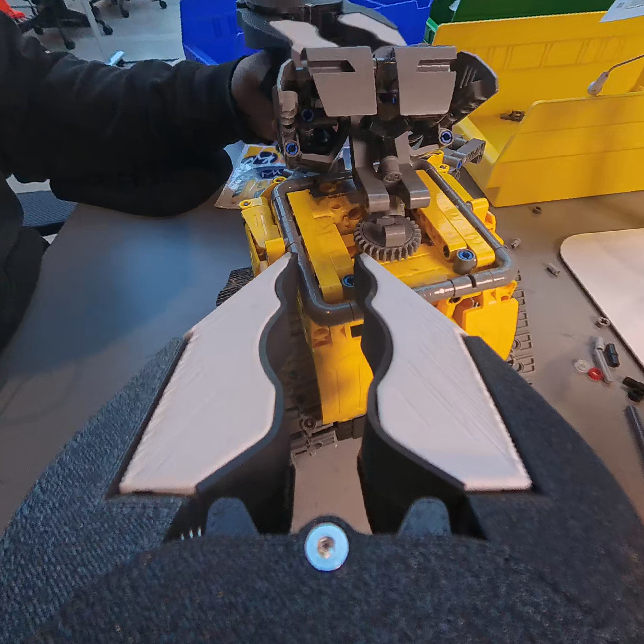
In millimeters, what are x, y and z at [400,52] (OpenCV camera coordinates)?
(29, -101, 136)

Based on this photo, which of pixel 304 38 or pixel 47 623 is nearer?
pixel 47 623

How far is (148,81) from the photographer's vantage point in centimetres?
33.1

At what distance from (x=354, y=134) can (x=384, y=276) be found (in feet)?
0.247

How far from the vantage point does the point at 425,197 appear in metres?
0.145

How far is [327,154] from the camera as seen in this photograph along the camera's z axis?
172 millimetres

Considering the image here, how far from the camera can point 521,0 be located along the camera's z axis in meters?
0.480

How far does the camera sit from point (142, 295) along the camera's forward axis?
30.6cm

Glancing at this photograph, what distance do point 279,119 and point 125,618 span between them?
163 mm

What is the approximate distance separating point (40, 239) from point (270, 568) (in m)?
0.404

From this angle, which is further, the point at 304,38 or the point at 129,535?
the point at 304,38

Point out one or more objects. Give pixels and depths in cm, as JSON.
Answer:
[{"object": "grey frame bar", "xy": [325, 310], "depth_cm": 13.9}, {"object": "grey table", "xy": [110, 299], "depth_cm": 30.6}]

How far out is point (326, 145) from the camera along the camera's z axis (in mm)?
170

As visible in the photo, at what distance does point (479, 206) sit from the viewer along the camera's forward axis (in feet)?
0.572

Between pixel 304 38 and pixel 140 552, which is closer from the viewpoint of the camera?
pixel 140 552

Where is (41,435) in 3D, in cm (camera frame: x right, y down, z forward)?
(-16.5, 6.5, 23.9)

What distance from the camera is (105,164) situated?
37.0 cm
